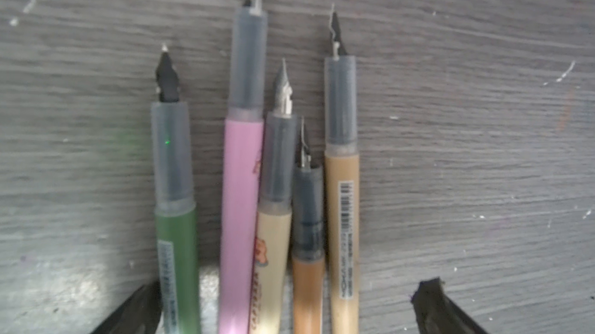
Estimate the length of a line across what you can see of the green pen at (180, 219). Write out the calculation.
Real size: about 1.1 cm
Endpoints: (155, 220), (195, 219)
Size in the image = sqrt((195 - 155)^2 + (220 - 219)^2) = 40 px
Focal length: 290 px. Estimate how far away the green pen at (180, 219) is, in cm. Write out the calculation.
Distance = focal length * real size / size in the image = 290 * 1.1 / 40 = 8.0 cm
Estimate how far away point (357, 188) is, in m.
0.10
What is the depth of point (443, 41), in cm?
11.1
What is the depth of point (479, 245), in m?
0.13
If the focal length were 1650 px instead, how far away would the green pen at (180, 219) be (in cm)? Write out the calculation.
Distance = focal length * real size / size in the image = 1650 * 1.1 / 40 = 45.4 cm
